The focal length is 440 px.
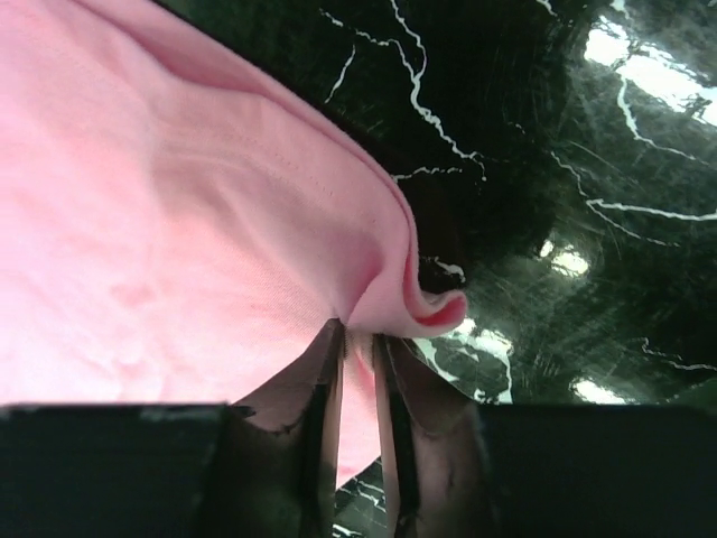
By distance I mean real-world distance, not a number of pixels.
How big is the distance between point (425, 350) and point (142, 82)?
0.12 metres

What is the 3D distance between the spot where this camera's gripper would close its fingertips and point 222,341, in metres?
0.07

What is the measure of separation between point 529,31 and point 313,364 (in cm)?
8.7

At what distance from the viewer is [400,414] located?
93 millimetres

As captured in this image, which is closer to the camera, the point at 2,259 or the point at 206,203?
the point at 206,203

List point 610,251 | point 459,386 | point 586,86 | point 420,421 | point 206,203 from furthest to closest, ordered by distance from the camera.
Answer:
point 459,386 > point 206,203 > point 610,251 > point 586,86 > point 420,421

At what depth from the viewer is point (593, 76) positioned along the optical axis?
0.09 metres

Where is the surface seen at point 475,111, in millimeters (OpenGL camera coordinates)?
(27, 39, -105)

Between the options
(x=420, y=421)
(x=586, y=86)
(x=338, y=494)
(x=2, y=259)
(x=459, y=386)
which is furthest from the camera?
(x=338, y=494)

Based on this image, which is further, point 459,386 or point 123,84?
point 459,386

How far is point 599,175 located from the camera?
0.349ft

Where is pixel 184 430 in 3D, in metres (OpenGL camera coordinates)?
(-0.014, -0.013, -0.035)

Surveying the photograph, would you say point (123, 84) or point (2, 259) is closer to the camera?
point (123, 84)

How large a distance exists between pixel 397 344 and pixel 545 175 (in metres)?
0.06

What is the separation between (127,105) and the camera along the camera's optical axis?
126mm

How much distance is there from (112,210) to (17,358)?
156mm

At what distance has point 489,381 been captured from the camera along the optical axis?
160 millimetres

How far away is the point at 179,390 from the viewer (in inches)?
8.61

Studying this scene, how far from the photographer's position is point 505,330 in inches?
5.62

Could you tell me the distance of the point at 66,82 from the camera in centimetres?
12.8

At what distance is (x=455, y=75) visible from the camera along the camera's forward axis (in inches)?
4.01

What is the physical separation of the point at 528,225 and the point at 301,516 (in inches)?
3.53

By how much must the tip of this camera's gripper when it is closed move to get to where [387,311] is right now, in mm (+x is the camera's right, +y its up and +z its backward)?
(9, 8, 14)

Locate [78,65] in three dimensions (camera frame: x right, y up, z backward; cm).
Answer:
(-8.1, 5.9, -12.3)

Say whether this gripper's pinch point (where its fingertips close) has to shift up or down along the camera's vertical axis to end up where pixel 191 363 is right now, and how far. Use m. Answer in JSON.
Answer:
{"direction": "down", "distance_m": 0.022}

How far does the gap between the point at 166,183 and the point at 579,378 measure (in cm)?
15.0

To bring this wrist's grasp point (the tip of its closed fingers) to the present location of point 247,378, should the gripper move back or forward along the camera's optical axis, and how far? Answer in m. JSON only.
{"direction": "forward", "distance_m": 0.047}
